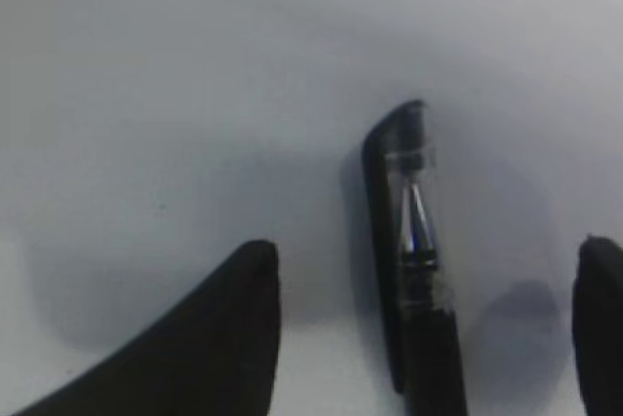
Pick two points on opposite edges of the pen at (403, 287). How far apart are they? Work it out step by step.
Actual span ≈ 1.2 cm
Opposite edges: (380, 291), (445, 282)
Span in pixels = √((445 − 380)² + (291 − 282)²) = 66 px
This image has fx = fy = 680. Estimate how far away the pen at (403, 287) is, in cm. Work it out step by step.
Depth = focal length × actual span / span in pixels = 680 × 1.2 / 66 = 12.4 cm
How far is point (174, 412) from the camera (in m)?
0.073
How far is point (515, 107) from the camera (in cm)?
12.9
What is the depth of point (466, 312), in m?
0.127
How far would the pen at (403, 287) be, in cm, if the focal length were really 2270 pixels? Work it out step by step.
Depth = focal length × actual span / span in pixels = 2270 × 1.2 / 66 = 41.3 cm
